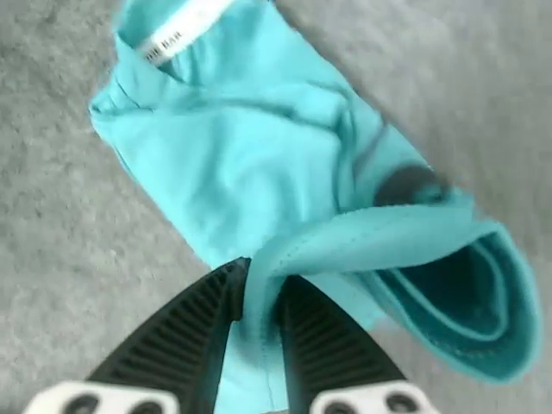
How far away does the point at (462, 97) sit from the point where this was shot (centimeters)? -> Approximately 19.9 cm.
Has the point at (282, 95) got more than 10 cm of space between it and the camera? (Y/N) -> Y
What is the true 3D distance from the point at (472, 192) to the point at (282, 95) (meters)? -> Roughly 0.118 m.
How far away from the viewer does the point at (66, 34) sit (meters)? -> 0.183 m, roughly.
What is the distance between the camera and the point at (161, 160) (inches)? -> That's 7.2 in.
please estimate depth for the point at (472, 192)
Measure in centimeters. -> The point at (472, 192) sits about 21.5 cm away.
